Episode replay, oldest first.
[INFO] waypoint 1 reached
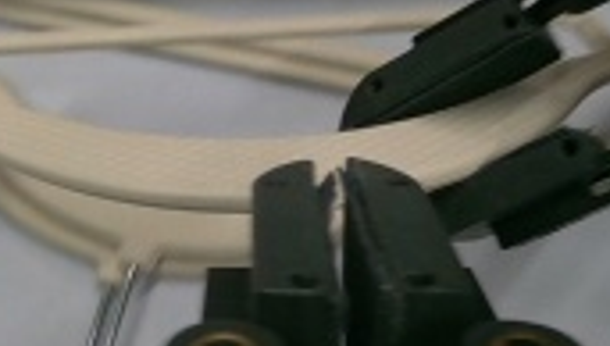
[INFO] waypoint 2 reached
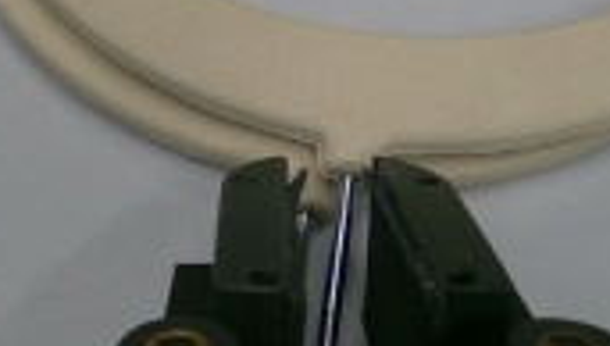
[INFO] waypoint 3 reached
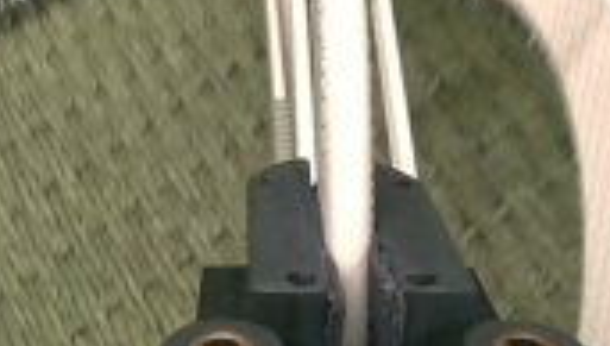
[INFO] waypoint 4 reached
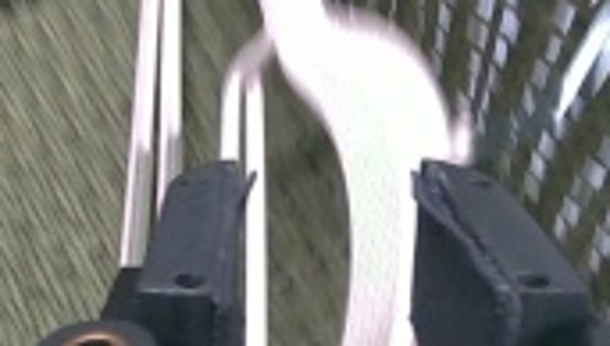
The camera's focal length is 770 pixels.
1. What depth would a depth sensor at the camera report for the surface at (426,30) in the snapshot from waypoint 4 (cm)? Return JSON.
{"result_cm": 24.6}
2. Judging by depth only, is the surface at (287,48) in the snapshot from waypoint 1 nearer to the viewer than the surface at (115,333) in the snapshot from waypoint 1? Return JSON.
{"result": false}
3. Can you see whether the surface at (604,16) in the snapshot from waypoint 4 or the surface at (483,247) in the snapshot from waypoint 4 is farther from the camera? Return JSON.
{"result": "surface at (604,16) in the snapshot from waypoint 4"}
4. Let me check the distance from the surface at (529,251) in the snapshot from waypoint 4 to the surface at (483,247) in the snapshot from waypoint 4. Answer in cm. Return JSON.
{"result_cm": 0.5}
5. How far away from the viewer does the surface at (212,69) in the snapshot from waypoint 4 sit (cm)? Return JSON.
{"result_cm": 30.6}
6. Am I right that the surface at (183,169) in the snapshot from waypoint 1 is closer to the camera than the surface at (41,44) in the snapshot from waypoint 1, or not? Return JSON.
{"result": true}
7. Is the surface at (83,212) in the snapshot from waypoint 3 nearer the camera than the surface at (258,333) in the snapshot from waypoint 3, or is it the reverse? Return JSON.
{"result": "surface at (258,333) in the snapshot from waypoint 3"}
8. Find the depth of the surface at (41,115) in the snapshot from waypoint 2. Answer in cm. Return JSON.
{"result_cm": 11.6}
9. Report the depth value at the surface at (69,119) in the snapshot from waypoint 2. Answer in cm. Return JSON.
{"result_cm": 11.7}
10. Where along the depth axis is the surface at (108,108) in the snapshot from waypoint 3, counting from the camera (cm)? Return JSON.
{"result_cm": 27.0}
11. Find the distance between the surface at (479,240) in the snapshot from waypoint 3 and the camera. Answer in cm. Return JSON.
{"result_cm": 22.6}
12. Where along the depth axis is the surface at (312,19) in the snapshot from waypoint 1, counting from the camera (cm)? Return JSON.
{"result_cm": 22.2}
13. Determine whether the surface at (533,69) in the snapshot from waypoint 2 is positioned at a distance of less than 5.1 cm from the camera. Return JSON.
{"result": false}
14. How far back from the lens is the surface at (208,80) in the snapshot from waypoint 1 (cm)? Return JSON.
{"result_cm": 21.7}
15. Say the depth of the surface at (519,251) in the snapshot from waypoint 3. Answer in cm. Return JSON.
{"result_cm": 22.2}
